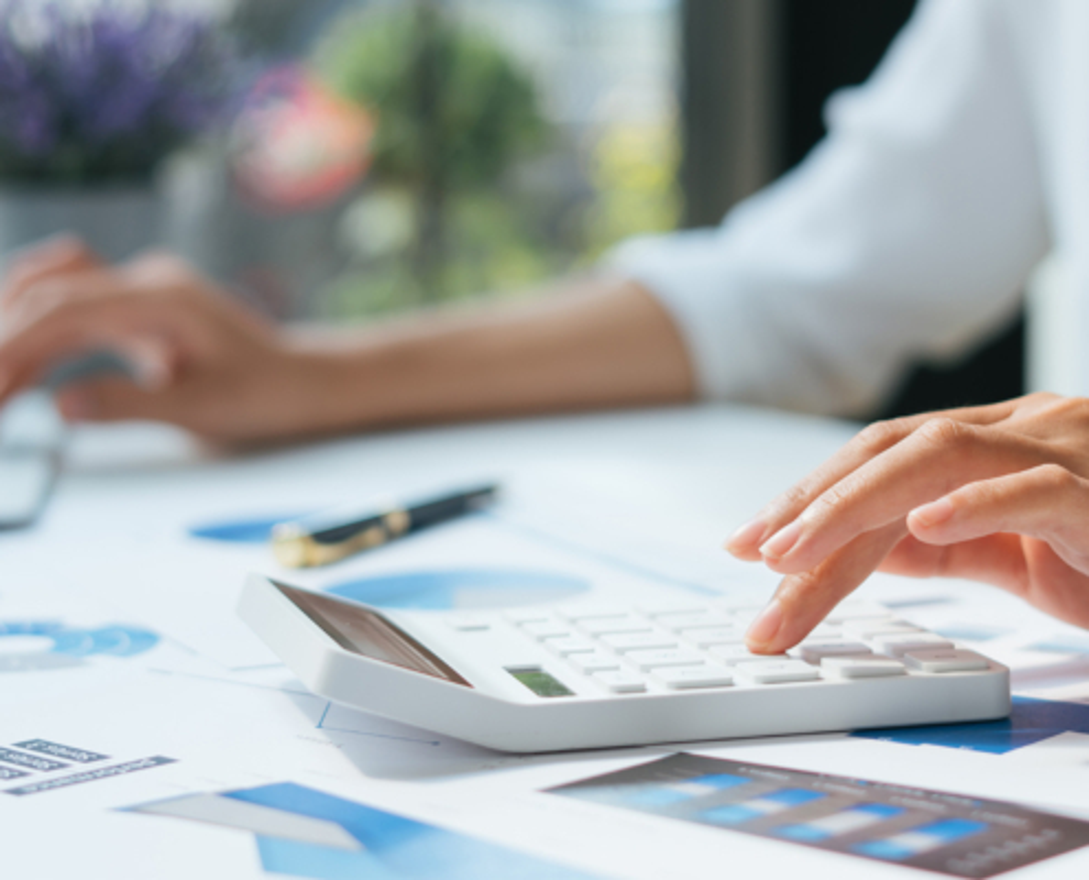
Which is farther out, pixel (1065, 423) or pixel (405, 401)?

pixel (405, 401)

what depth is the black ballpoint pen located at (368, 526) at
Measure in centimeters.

approximately 63.9 cm

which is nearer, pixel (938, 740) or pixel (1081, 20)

pixel (938, 740)

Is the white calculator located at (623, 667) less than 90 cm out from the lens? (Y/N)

Y

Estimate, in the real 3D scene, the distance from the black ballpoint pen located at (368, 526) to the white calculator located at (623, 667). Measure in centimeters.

approximately 20.5 cm

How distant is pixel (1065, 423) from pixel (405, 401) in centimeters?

approximately 48.6 cm

